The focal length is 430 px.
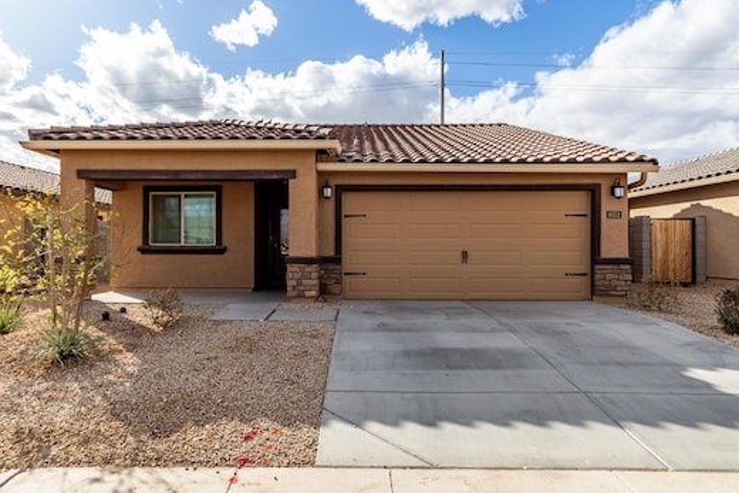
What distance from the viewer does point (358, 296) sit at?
356 inches

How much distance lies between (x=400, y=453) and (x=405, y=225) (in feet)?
20.8

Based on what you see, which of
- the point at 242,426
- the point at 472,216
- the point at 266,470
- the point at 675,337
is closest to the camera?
the point at 266,470

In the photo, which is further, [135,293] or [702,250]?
[702,250]

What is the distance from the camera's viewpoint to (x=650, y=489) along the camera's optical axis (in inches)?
111

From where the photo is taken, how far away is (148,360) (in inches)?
184

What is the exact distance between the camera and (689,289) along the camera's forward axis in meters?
11.9

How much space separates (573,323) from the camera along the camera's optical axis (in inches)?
276

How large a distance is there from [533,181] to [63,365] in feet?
28.5

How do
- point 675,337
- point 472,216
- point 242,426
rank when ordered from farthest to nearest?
1. point 472,216
2. point 675,337
3. point 242,426

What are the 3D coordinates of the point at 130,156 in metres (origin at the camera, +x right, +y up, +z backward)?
(-4.74, 1.77, -8.05)

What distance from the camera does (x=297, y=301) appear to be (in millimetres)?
8299

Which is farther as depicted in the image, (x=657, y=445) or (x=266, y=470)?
(x=657, y=445)

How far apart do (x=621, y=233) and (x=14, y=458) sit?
399 inches

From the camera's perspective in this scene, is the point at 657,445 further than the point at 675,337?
No

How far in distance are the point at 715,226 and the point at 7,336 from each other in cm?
1587

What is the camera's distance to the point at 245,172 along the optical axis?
8153mm

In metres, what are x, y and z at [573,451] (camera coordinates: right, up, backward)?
(1.45, -1.47, -3.20)

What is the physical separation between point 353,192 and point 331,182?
0.50 m

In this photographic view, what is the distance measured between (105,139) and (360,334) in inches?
238

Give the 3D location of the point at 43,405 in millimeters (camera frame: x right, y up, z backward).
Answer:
(-2859, -1393, -3520)

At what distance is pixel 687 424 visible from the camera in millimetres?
3686

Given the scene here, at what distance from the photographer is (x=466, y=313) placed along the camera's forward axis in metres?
7.63
